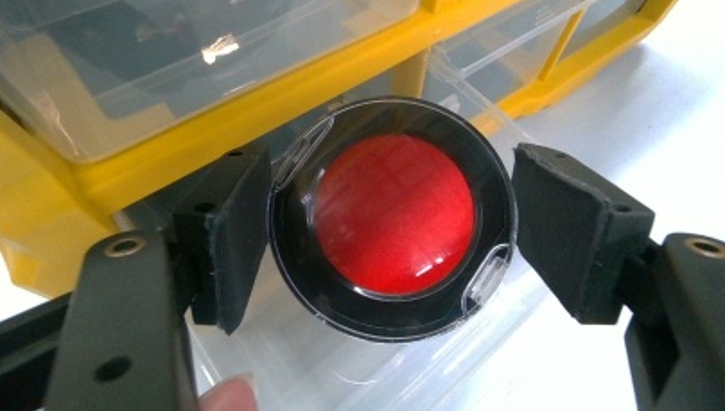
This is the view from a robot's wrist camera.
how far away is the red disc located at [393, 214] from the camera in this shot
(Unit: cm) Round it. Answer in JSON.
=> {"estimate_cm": 9}
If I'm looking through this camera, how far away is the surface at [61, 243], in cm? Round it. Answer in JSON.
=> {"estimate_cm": 9}
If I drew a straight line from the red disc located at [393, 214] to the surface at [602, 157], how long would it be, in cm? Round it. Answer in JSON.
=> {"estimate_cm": 23}
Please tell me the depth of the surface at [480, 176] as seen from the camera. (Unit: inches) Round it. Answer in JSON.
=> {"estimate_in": 4}
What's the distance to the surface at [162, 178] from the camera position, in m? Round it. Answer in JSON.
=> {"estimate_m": 0.11}
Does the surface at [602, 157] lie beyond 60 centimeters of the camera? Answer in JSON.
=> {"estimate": false}
